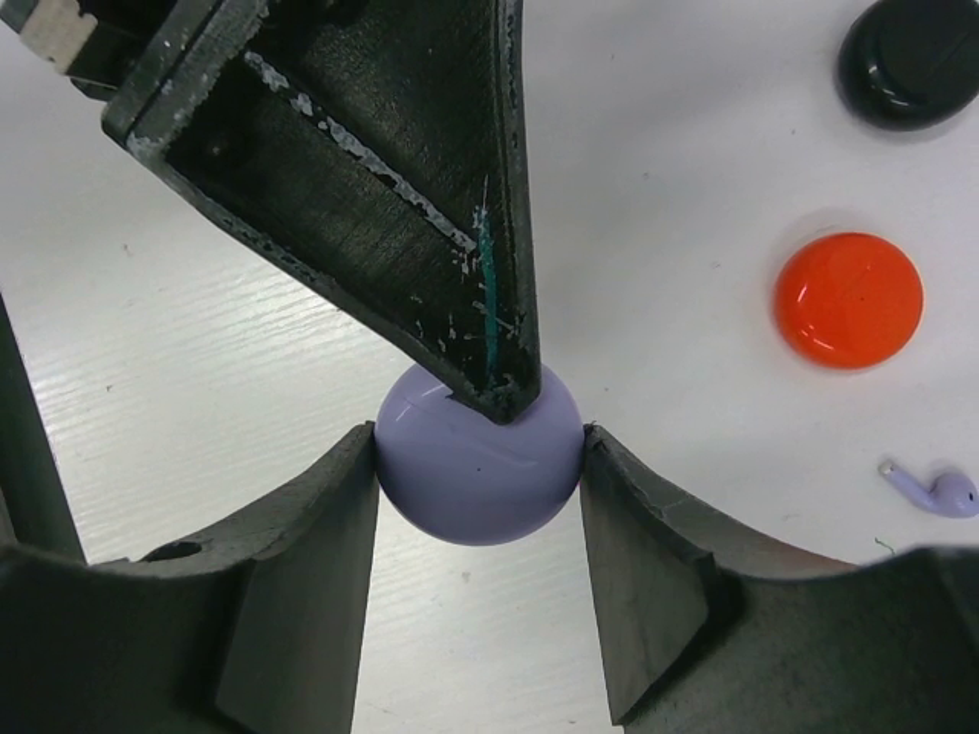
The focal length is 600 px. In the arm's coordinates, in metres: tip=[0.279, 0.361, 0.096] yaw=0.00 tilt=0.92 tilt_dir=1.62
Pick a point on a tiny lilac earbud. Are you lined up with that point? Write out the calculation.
Tiny lilac earbud: at (953, 497)
Going straight down, the gripper lands at: (482, 436)
Gap right in the picture: about 0.164 m
Gap up in the picture: about -0.027 m
Picture right, in the arm's axes = (cos(yaw), sin(yaw)) = (cos(0.00), sin(0.00)) = (1.000, 0.000)
Picture up, in the arm's axes = (-sin(yaw), cos(yaw)) = (0.000, 1.000)
Move = gap right * picture right + gap up * picture up = 0.164 * (1.000, 0.000) + (-0.027) * (0.000, 1.000) = (0.164, -0.027) m
Target = tip + move = (0.279, 0.361) + (0.164, -0.027) = (0.443, 0.334) m
Length of the move = sqrt(0.164^2 + (-0.027)^2) = 0.166 m
Lined up (within 0.02 m)? 0.166 >= 0.02, so no
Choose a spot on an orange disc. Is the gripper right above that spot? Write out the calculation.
Orange disc: at (848, 291)
Going straight down, the gripper lands at: (482, 436)
Gap right in the picture: about 0.122 m
Gap up in the picture: about 0.045 m
Picture right, in the arm's axes = (cos(yaw), sin(yaw)) = (cos(0.00), sin(0.00)) = (1.000, 0.000)
Picture up, in the arm's axes = (-sin(yaw), cos(yaw)) = (0.000, 1.000)
Move = gap right * picture right + gap up * picture up = 0.122 * (1.000, 0.000) + 0.045 * (0.000, 1.000) = (0.122, 0.045) m
Target = tip + move = (0.279, 0.361) + (0.122, 0.045) = (0.401, 0.406) m
Length of the move = sqrt(0.122^2 + 0.045^2) = 0.130 m
Lined up (within 0.02 m)? 0.130 >= 0.02, so no
